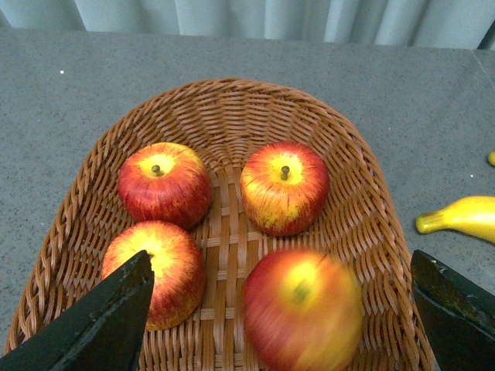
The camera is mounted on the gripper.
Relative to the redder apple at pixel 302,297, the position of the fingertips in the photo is higher.
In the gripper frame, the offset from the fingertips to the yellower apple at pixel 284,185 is 2 centimetres right, 4 centimetres down and 12 centimetres forward.
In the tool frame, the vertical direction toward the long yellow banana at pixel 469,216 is down.
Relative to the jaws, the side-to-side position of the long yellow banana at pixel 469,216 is 19 centimetres right.
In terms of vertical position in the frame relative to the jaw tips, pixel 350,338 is further down.
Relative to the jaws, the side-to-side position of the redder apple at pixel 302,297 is 2 centimetres right.
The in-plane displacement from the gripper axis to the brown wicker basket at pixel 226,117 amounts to 3 centimetres left and 3 centimetres down.
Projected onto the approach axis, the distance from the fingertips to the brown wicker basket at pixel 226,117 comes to 24 centimetres.
